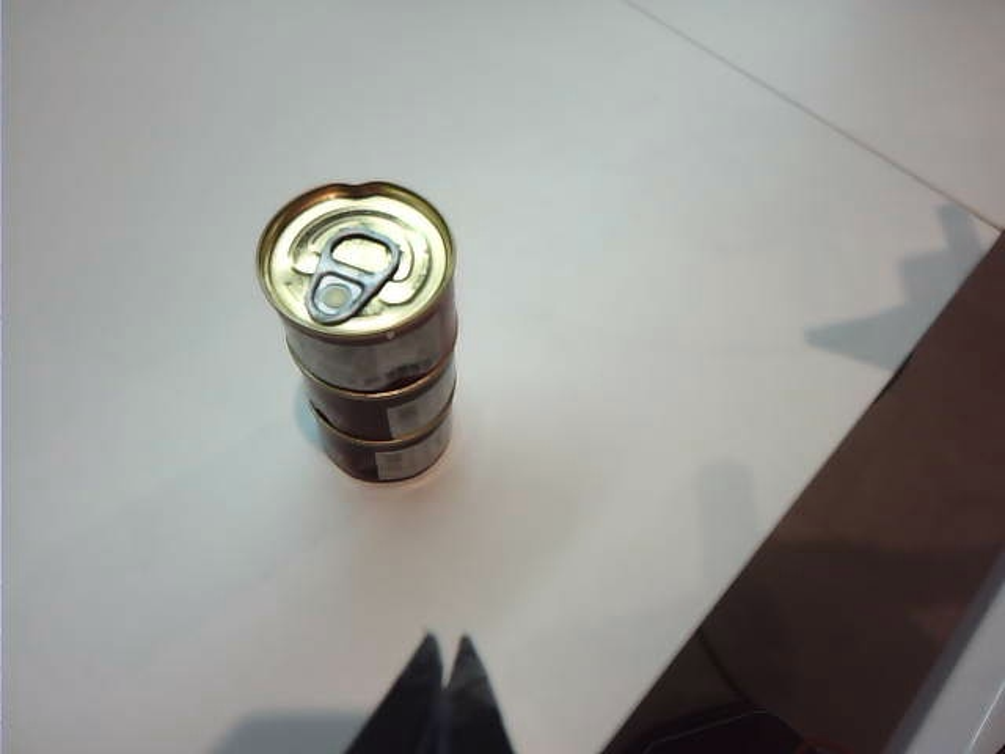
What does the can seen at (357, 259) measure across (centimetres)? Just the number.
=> 5.0
